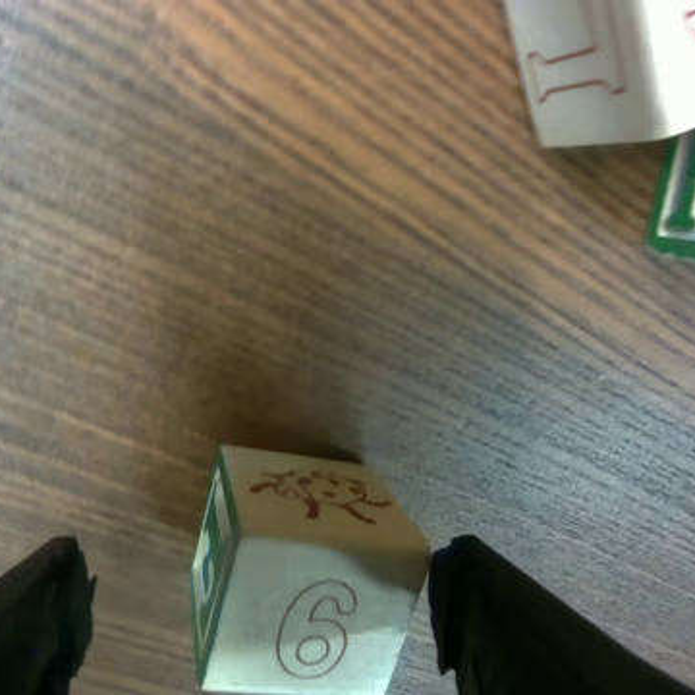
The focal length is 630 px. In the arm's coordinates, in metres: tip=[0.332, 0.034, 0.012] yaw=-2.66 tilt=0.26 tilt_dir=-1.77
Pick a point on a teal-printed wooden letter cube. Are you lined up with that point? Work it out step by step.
Teal-printed wooden letter cube: at (313, 553)
Where the gripper would land: (263, 570)
Error right in the image ≈ 0.006 m
Error up in the image ≈ 0.006 m
Image right, in the arm's axes = (cos(yaw), sin(yaw)) = (cos(-2.66), sin(-2.66)) = (-0.886, -0.463)
Image up, in the arm's axes = (-sin(yaw), cos(yaw)) = (0.463, -0.886)
Move = error right × image right + error up × image up = 0.006 × (-0.886, -0.463) + 0.006 × (0.463, -0.886) = (-0.003, -0.008) m
Goal = tip + move = (0.332, 0.034) + (-0.003, -0.008) = (0.329, 0.026) m
Distance to move = √((-0.003)² + (-0.008)²) = 0.009 m
Lined up (within 0.02 m)? 0.009 < 0.02, so yes
